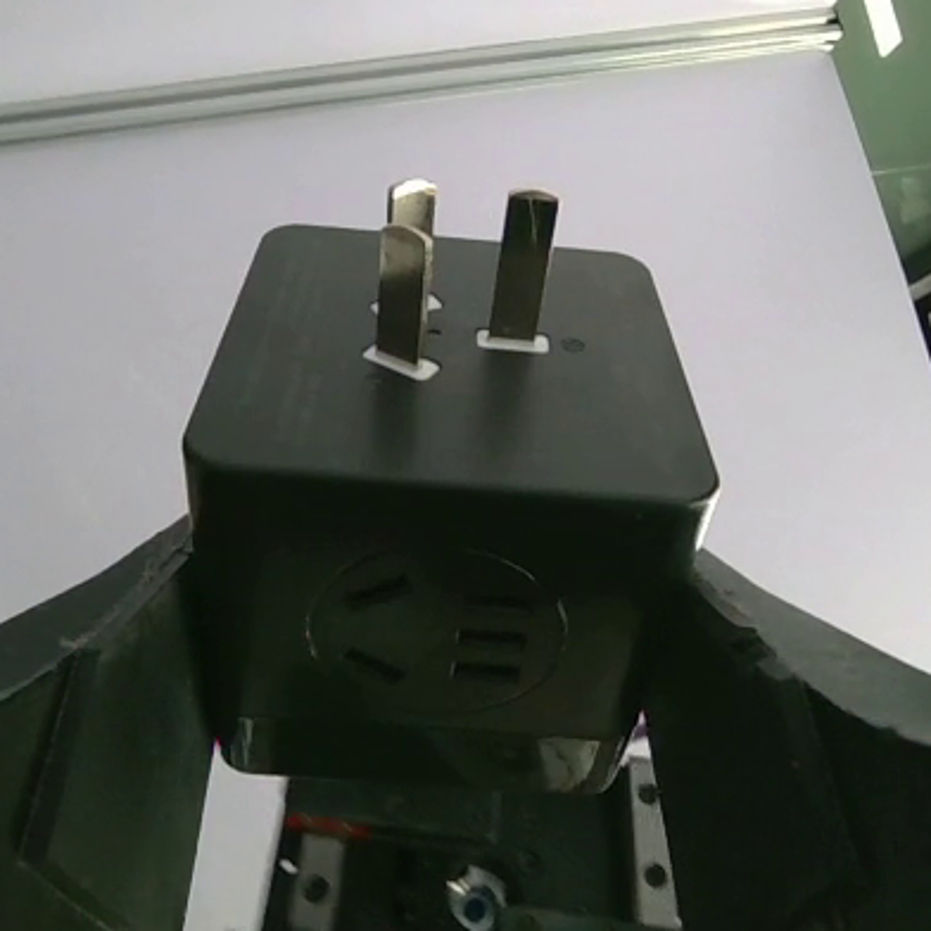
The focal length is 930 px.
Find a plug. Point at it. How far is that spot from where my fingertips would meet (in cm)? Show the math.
Where the fingertips would meet: pixel (435, 542), depth: about 14.9 cm
Plug: pixel (452, 497), depth: about 10.1 cm
Ahead = object depth - fingertip depth = 10.1 - 14.9 = -4.8 cm
Right of the fingertips: about 0.2 cm
Down from the fingertips: about -1.1 cm
Total distance = sqrt(ahead^2 + right^2 + down^2) = sqrt((-4.8)^2 + 0.2^2 + (-1.1)^2) = 4.9 cm
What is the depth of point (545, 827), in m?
0.23
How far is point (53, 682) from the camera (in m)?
0.08
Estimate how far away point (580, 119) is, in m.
0.89
